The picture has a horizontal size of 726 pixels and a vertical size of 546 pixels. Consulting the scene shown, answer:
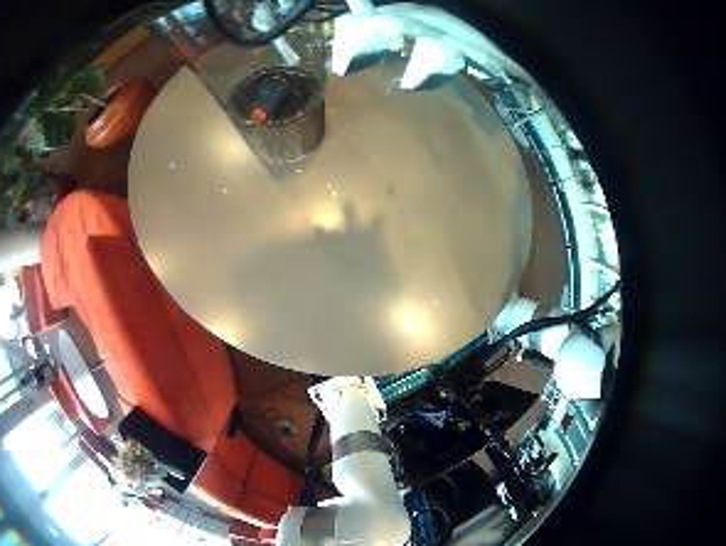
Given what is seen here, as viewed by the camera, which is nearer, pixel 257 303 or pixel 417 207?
pixel 257 303

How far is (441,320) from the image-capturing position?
315 mm

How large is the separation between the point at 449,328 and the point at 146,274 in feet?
3.07

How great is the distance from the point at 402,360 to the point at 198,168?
1.536ft

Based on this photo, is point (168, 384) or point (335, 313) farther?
point (168, 384)

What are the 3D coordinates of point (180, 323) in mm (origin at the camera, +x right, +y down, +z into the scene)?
(-716, 185, 474)

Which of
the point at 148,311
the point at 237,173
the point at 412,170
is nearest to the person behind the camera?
the point at 237,173

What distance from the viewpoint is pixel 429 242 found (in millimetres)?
299

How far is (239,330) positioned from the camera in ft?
0.76

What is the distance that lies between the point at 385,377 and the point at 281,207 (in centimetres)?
39.5

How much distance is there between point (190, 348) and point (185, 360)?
64 mm

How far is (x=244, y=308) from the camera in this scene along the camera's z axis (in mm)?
232

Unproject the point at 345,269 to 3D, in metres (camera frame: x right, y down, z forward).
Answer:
(-0.024, -0.006, 0.268)

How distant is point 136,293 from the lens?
0.31 meters

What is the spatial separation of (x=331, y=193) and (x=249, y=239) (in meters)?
0.14

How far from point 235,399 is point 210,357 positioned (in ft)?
1.50

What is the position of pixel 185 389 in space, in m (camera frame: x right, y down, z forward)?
(-0.662, 0.459, 0.393)

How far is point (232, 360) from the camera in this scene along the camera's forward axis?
819 mm

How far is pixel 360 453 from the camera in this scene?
0.656 ft

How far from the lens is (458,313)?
323mm

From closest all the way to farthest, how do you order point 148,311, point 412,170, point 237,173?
1. point 237,173
2. point 412,170
3. point 148,311

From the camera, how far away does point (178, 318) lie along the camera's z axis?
468 mm

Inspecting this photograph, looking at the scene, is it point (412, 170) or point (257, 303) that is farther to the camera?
point (412, 170)
